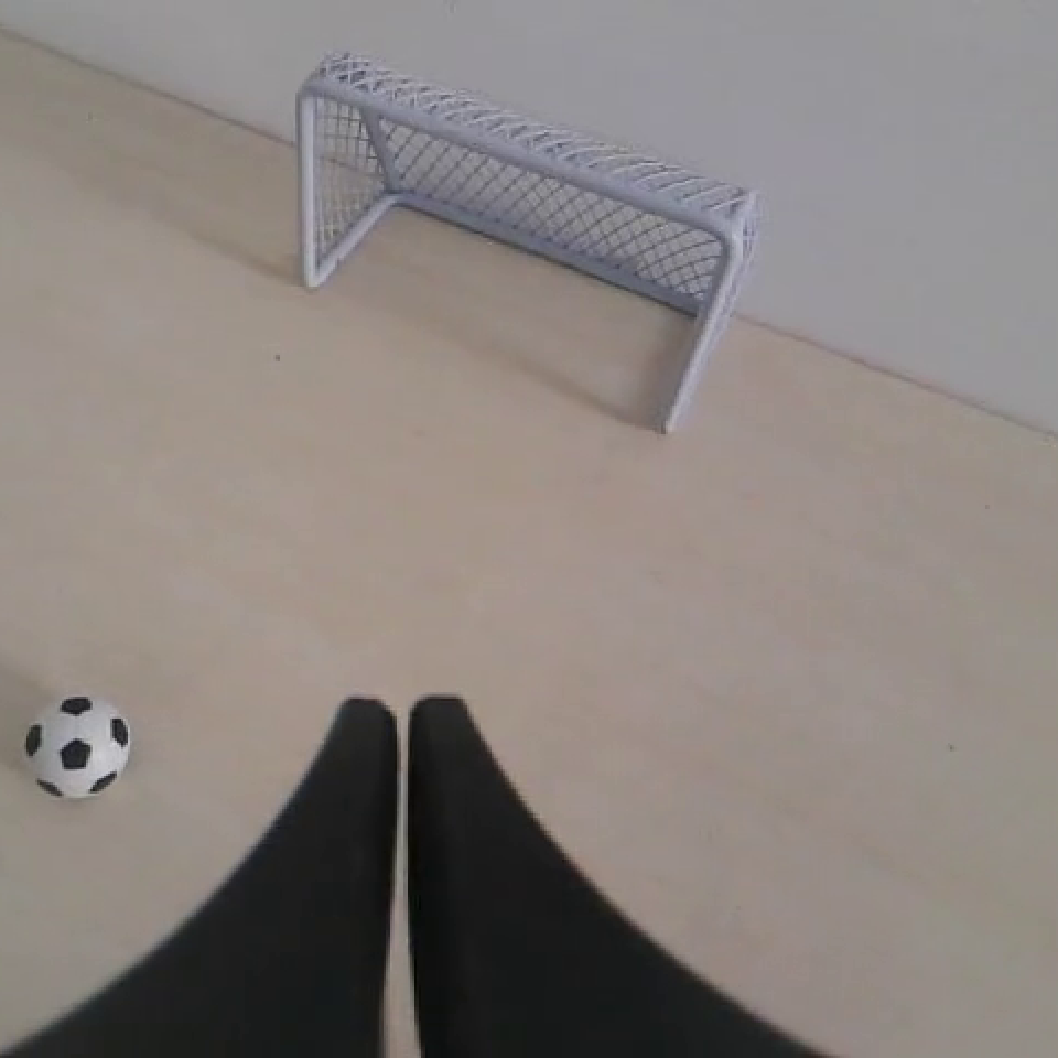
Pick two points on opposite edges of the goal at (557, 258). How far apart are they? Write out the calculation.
Actual size ≈ 20.4 cm
Endpoints: (300, 169), (729, 318)
Apparent size = √((729 − 300)² + (318 − 169)²) = 454 px
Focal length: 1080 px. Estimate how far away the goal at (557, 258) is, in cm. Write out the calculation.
Depth = focal length × actual size / apparent size = 1080 × 20.4 / 454 = 48.5 cm
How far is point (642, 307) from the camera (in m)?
0.57
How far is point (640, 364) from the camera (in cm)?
54.2
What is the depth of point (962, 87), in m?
0.43
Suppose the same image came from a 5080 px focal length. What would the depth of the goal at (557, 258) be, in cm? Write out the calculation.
Depth = focal length × actual size / apparent size = 5080 × 20.4 / 454 = 228.3 cm
